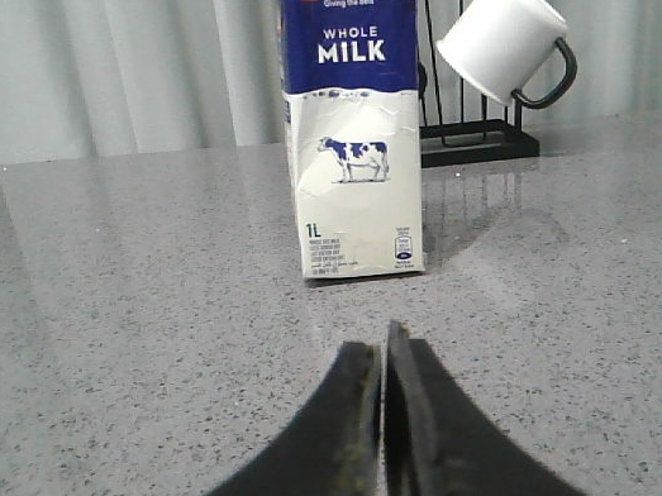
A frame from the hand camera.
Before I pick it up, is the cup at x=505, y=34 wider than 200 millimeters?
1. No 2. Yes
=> 1. No
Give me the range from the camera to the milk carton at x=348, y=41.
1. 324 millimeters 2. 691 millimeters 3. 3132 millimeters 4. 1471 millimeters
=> 1. 324 millimeters
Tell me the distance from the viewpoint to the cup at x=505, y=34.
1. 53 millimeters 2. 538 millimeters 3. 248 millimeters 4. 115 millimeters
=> 2. 538 millimeters
